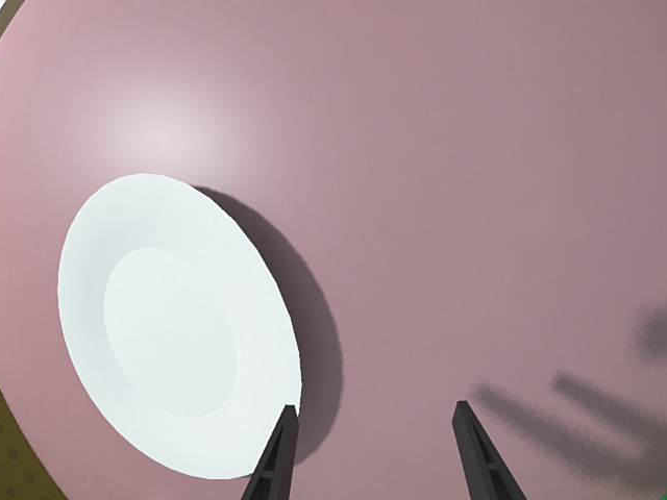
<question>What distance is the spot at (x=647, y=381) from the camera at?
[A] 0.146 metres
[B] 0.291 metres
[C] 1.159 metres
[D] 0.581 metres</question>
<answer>[A] 0.146 metres</answer>
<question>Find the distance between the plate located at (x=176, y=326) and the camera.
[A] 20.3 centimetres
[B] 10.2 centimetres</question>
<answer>[A] 20.3 centimetres</answer>
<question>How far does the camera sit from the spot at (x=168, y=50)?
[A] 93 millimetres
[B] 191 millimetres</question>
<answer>[B] 191 millimetres</answer>
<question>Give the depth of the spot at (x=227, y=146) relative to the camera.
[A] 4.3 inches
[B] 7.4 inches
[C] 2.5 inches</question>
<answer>[B] 7.4 inches</answer>
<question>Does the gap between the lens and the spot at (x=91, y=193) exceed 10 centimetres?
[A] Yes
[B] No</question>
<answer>[A] Yes</answer>
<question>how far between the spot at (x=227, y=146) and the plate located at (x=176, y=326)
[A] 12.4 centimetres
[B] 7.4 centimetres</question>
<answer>[A] 12.4 centimetres</answer>
